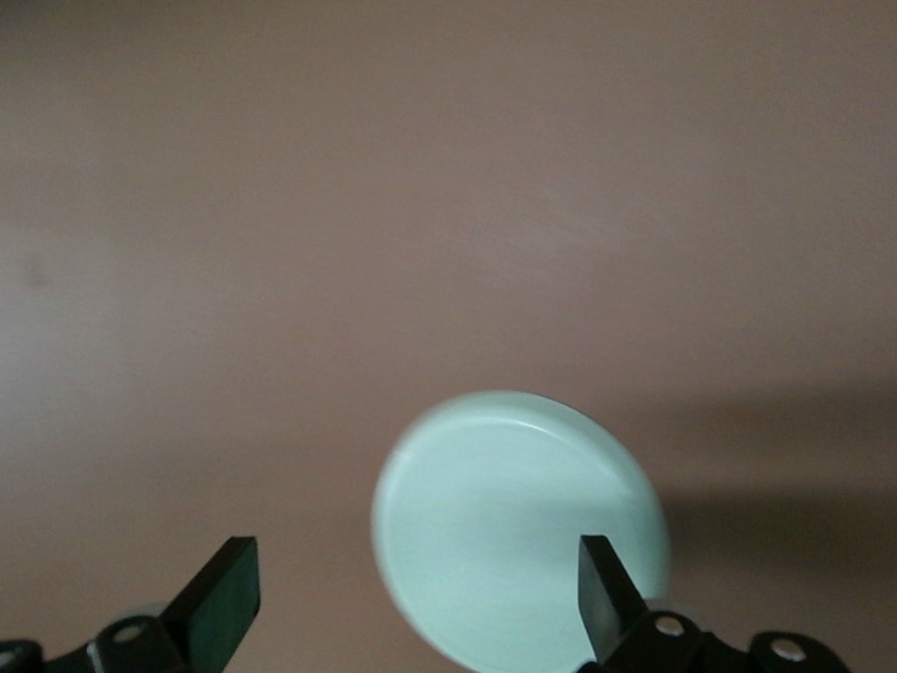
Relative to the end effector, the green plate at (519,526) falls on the right.
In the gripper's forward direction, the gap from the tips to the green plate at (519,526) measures 6 inches.
